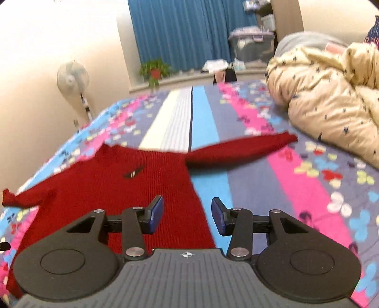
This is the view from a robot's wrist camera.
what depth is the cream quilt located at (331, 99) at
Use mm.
Approx. 419 millimeters.

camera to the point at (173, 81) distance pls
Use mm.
Approx. 1993 millimeters.

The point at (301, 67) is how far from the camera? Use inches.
Approx. 20.7 inches.

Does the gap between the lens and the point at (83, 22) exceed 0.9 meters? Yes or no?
Yes.

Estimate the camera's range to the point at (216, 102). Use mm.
Approx. 1036 millimeters.

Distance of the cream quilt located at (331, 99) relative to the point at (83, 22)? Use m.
Approx. 2.637 meters.

